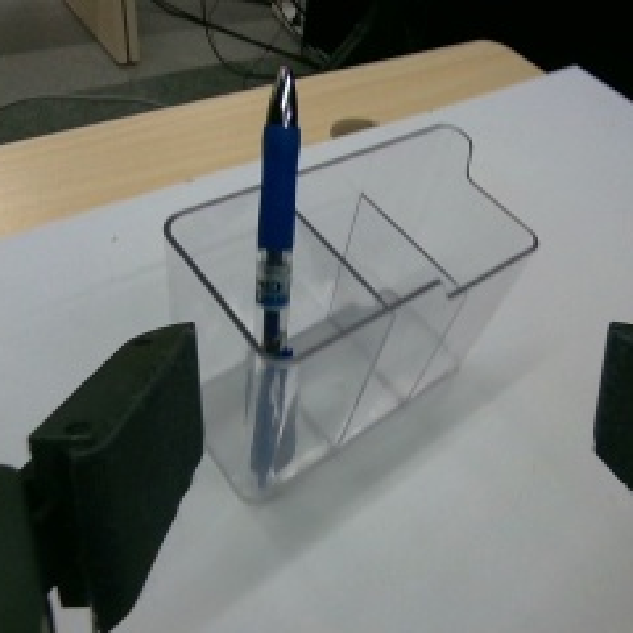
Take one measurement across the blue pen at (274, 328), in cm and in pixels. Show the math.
Real span ~ 13.3 cm
Edges: (272, 473), (279, 70)
Span in pixels = sqrt((279 - 272)**2 + (473 - 70)**2) = 403 px
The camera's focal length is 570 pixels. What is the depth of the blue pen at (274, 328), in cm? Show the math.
Distance from the camera = focal length * real span / span in pixels = 570 * 13.3 / 403 = 18.8 cm
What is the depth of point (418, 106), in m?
0.472
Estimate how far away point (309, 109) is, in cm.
43.9
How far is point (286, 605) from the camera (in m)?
0.202
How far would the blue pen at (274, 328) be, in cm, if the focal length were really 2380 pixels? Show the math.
Distance from the camera = focal length * real span / span in pixels = 2380 * 13.3 / 403 = 78.5 cm
